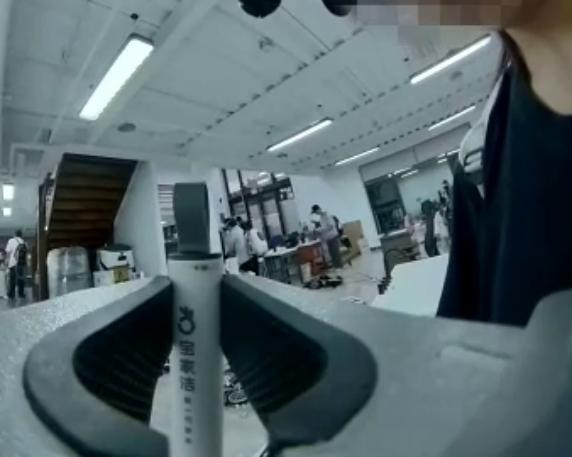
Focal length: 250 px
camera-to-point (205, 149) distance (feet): 13.4
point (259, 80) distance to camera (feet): 8.8
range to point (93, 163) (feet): 9.8
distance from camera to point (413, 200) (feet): 19.0
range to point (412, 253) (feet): 10.9
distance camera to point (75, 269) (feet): 10.3
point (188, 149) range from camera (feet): 12.7
